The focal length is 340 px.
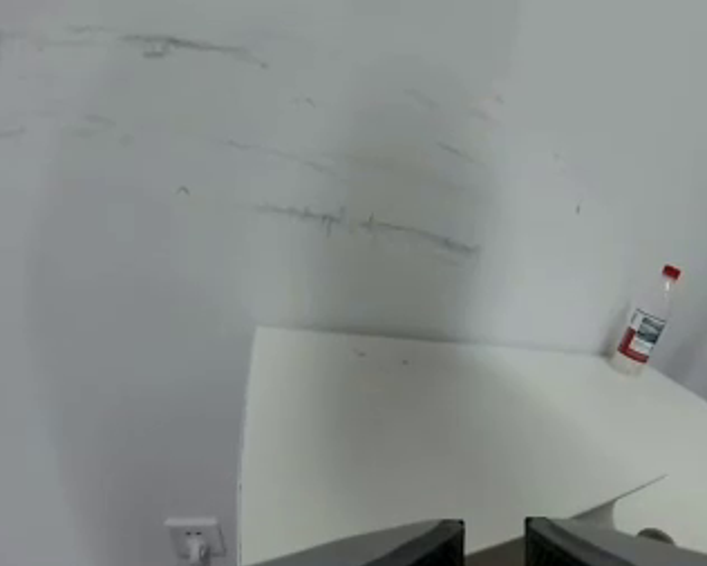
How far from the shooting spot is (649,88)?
0.422 meters

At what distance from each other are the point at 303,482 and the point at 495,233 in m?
0.402

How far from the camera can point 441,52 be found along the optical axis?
0.383 metres

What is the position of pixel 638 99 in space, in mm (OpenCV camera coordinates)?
(458, -359, 427)

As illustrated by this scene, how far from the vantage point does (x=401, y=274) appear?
1.486 feet

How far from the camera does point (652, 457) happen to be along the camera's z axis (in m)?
0.242

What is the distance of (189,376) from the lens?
0.437 meters

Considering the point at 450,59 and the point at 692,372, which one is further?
the point at 692,372

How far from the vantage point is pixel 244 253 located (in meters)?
0.415

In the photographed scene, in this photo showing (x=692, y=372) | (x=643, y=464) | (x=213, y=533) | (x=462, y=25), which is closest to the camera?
(x=643, y=464)

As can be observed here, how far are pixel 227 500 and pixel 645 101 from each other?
3.206 ft

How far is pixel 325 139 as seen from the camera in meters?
0.396

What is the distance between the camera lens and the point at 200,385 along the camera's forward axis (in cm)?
44.1

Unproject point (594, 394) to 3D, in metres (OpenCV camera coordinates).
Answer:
(0.337, 0.159, 0.380)

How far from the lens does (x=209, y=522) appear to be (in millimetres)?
487

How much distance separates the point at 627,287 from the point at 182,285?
2.490 ft

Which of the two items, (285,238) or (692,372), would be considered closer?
(285,238)

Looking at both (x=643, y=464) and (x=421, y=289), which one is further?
(x=421, y=289)

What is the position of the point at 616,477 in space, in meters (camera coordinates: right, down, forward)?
(0.235, 0.185, 0.216)

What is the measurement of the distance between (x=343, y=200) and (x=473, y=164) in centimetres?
17.6

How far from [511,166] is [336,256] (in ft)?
0.881

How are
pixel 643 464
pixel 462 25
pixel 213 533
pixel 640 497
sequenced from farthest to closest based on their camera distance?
pixel 213 533 → pixel 462 25 → pixel 643 464 → pixel 640 497

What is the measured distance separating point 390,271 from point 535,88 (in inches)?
13.10
